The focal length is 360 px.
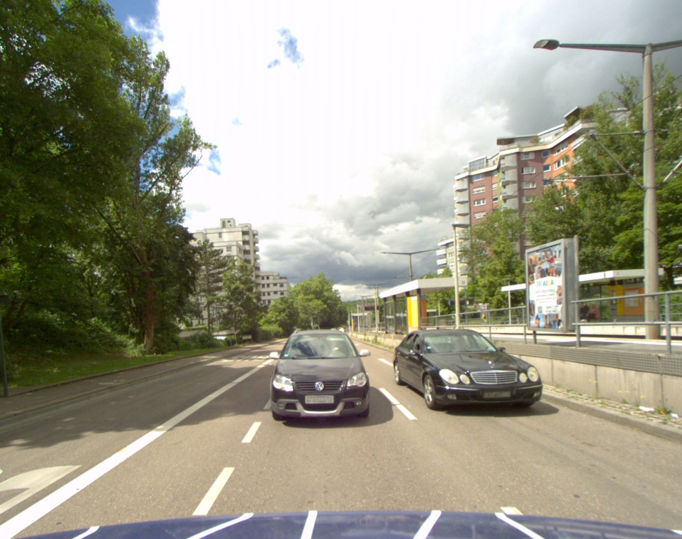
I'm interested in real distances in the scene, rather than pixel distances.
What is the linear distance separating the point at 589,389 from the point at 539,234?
44225 mm

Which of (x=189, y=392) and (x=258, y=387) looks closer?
(x=189, y=392)

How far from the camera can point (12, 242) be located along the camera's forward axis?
1072cm

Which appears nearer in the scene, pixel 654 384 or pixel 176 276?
pixel 654 384

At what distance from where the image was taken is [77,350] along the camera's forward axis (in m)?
18.1

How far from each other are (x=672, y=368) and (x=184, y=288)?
930 inches

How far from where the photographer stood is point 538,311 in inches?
329

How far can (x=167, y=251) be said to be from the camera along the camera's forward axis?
2250 centimetres

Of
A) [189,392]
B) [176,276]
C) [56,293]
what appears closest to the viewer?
[189,392]

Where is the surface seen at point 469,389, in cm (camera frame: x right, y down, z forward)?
(221, 211, 631)

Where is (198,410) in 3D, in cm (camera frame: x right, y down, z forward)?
(-304, 296, 710)

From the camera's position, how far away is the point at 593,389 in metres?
6.51

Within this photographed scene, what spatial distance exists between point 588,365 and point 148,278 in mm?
22200

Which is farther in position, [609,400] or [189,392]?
[189,392]

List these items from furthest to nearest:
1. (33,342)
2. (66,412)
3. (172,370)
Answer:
(33,342)
(172,370)
(66,412)

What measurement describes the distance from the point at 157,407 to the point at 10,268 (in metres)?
14.1

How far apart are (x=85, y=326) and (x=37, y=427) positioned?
686 inches

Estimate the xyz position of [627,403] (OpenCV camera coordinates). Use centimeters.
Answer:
(445, 213, 582)

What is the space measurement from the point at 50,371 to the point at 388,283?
61.6m

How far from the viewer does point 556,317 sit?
25.3 feet

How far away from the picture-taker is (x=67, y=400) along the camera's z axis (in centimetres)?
779

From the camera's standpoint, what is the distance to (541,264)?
8.37 metres

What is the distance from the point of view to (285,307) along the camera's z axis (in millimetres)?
64116
